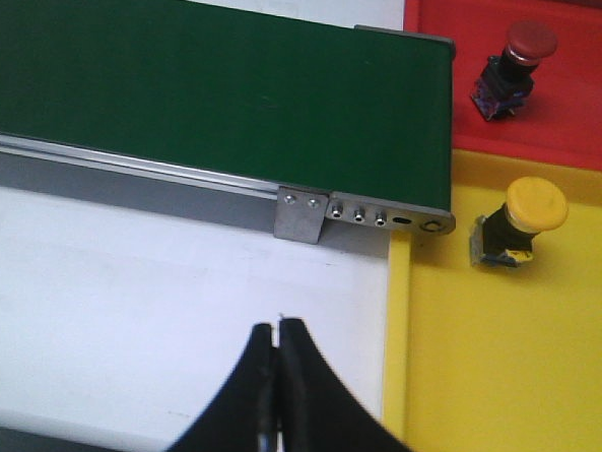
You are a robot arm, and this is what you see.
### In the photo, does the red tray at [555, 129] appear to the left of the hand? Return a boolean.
false

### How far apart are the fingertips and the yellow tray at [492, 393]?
My estimate: 268 millimetres.

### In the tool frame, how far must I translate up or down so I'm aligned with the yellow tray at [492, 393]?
The gripper's vertical error to the yellow tray at [492, 393], expressed in its own frame, is 149 millimetres down.

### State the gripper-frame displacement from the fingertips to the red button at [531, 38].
Should be 188 millimetres right, 69 millimetres up and 308 millimetres forward.

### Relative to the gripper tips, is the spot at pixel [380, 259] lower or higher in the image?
The spot at pixel [380, 259] is higher in the image.

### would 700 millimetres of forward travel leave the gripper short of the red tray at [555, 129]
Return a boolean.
false

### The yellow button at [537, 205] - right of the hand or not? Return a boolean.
true

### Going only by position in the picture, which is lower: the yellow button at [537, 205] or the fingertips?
The fingertips are lower in the picture.

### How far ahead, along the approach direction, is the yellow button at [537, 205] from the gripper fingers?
201 millimetres forward.

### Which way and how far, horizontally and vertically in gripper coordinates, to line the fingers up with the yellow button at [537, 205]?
The in-plane displacement from the gripper axis to the yellow button at [537, 205] amounts to 160 millimetres right and 29 millimetres down.

